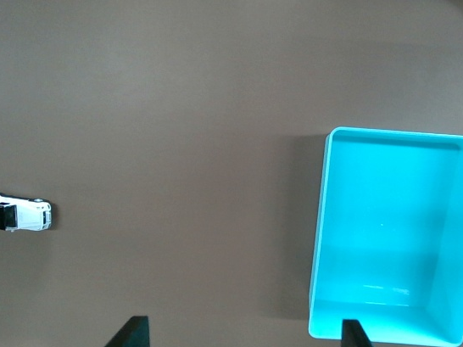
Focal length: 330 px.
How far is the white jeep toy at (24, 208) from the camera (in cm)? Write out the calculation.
True span ≈ 5.2 cm
Edge pixels: (24, 198), (24, 228)
Span in pixels = 228 − 198 = 30 px
Depth = focal length × true span ÷ span in pixels = 330 × 5.2 ÷ 30 = 57.2 cm
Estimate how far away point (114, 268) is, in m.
0.60
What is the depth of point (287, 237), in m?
0.58
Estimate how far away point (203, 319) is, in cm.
61.7
